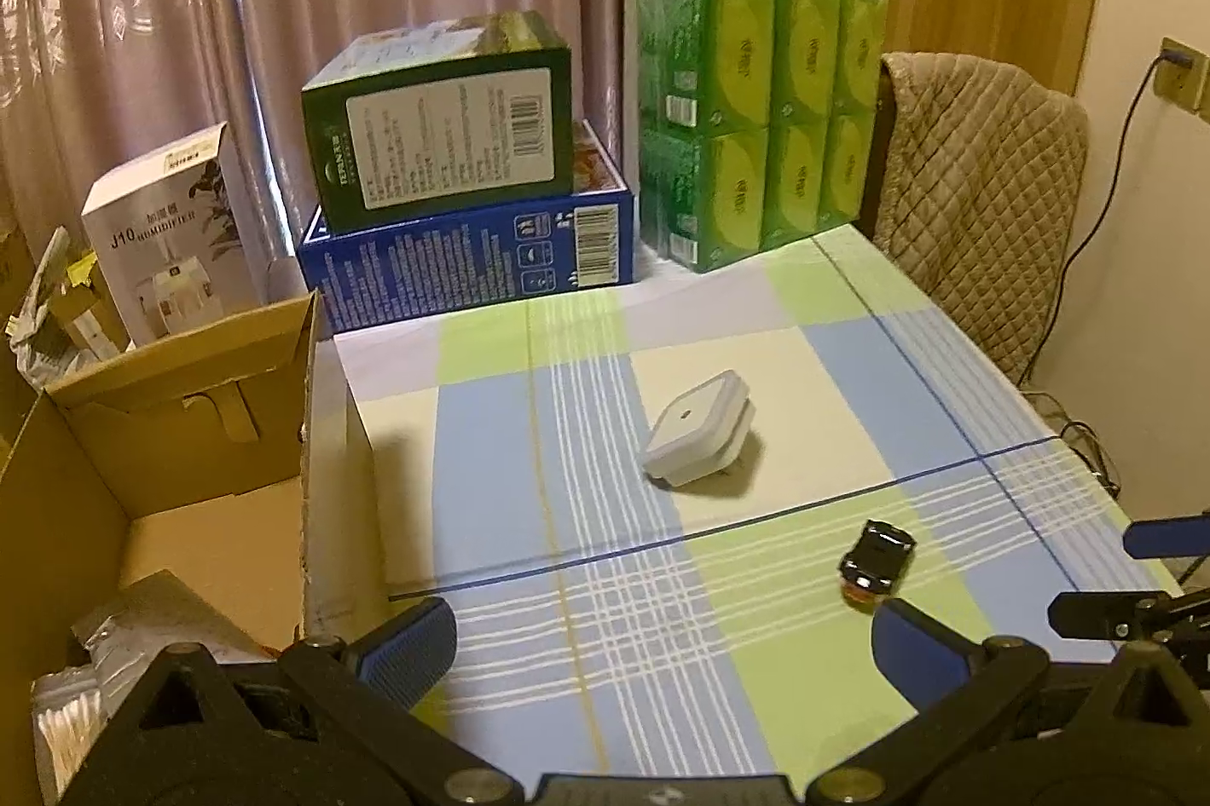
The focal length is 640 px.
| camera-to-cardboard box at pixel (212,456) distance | 337 millimeters |
